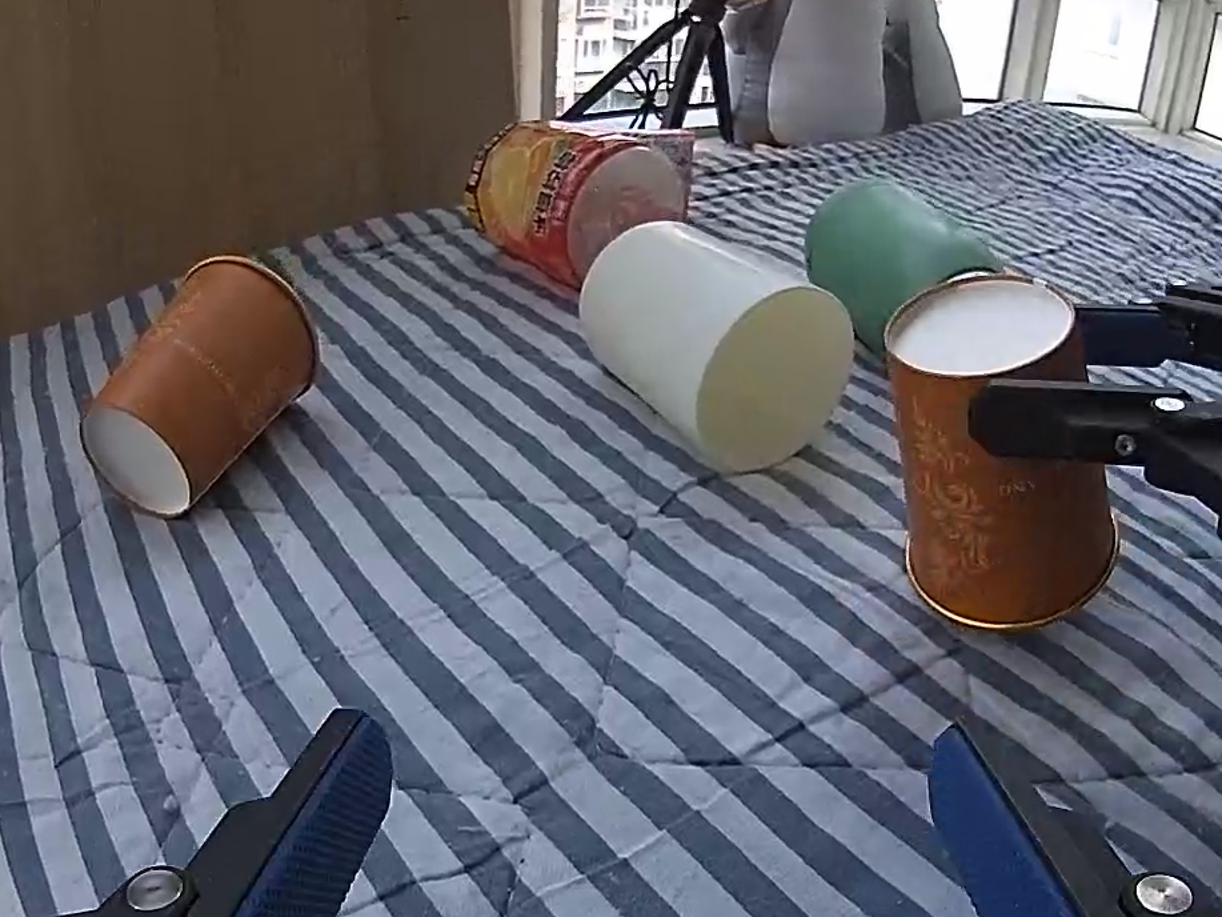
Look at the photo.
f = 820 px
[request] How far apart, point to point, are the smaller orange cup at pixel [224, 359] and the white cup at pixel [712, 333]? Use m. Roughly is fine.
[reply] 0.17m
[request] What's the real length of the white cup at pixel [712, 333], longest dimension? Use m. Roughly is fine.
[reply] 0.11m
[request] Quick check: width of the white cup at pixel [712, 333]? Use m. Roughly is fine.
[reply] 0.07m
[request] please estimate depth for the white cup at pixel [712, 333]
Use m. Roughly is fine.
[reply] 0.26m
